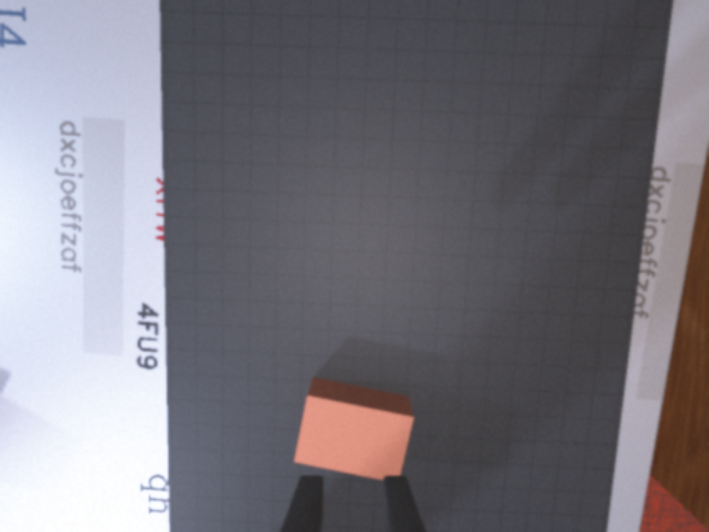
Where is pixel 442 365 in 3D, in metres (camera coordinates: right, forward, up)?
(0.043, 0.227, -0.048)

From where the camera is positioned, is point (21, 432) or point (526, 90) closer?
point (526, 90)

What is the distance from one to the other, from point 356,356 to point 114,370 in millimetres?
121

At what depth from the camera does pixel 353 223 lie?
0.218 meters

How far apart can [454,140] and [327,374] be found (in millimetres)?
127

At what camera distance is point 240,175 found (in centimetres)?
21.6

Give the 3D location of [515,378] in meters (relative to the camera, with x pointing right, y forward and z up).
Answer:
(0.079, 0.227, -0.055)

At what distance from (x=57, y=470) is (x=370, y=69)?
0.253m

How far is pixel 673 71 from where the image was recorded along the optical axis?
206 millimetres

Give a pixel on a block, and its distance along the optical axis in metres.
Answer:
(355, 430), 0.208 metres

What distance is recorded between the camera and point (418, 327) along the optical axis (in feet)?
0.736

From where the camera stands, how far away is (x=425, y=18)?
205 mm

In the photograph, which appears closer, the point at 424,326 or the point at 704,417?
the point at 424,326

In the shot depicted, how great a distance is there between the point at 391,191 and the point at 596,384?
13.7cm

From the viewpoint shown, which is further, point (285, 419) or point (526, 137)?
point (285, 419)

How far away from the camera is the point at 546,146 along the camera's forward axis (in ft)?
0.694

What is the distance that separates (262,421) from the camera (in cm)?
23.3

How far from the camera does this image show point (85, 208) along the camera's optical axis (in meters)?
0.220
